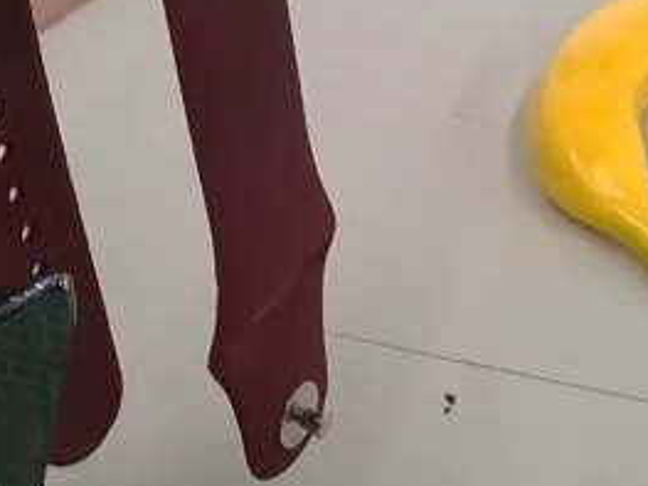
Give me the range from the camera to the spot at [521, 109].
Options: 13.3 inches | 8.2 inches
13.3 inches
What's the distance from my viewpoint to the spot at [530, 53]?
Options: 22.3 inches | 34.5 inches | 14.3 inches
14.3 inches
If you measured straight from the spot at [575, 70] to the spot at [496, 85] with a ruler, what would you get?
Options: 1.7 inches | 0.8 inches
1.7 inches
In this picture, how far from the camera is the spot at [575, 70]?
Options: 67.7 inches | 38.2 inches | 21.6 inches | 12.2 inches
12.2 inches
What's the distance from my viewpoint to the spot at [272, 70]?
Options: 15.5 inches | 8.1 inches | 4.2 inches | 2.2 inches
4.2 inches
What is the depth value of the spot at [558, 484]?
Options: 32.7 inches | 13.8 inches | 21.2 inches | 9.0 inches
9.0 inches
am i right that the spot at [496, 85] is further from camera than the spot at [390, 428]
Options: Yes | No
Yes
